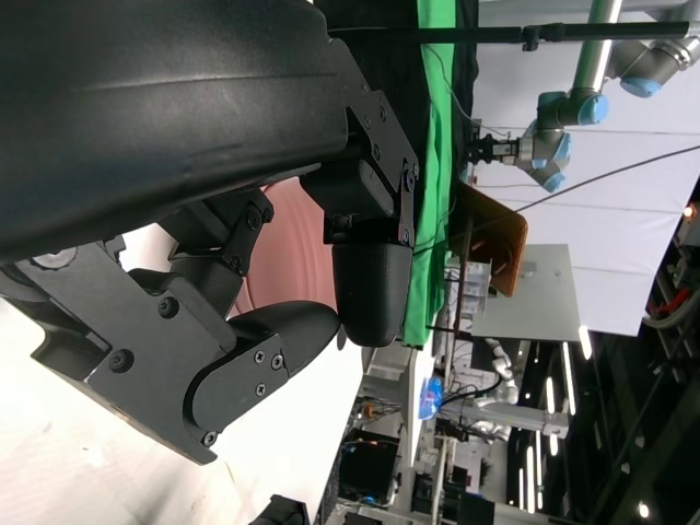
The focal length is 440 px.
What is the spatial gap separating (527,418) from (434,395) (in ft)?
4.398

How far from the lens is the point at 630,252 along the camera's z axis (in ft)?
6.767

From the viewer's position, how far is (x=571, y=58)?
1519mm

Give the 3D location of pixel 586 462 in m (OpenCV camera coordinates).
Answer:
(2.636, 2.282, 4.904)

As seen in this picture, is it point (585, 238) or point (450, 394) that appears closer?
point (585, 238)

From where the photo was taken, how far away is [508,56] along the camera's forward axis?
1.561 meters

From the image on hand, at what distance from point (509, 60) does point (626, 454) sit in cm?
429.8

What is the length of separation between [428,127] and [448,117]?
0.123m

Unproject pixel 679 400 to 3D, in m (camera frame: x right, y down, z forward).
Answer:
(2.743, 1.174, 3.635)

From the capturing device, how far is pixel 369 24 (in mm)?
789

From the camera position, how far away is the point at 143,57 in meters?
0.057

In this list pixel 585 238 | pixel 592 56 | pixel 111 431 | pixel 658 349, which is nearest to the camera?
pixel 111 431

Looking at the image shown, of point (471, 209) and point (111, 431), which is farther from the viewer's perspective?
point (471, 209)

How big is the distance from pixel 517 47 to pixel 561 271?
0.836 metres

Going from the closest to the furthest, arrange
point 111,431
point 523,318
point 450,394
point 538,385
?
point 111,431 < point 523,318 < point 450,394 < point 538,385

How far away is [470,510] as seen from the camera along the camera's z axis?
13.058 ft

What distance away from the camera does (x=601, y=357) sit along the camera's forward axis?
16.463 feet

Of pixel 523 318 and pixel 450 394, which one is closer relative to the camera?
pixel 523 318

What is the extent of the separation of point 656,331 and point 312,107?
16.656 feet

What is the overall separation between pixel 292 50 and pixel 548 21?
5.699ft

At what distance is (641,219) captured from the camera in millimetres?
1976

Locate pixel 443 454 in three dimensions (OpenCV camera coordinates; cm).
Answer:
(88.2, 193.5, 434.6)

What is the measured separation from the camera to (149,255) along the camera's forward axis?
0.295 meters
